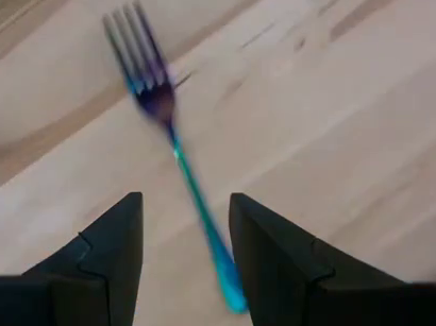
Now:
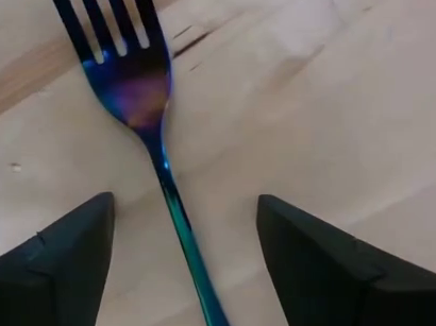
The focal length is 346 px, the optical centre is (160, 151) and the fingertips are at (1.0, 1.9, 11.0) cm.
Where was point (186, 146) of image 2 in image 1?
[186, 132]
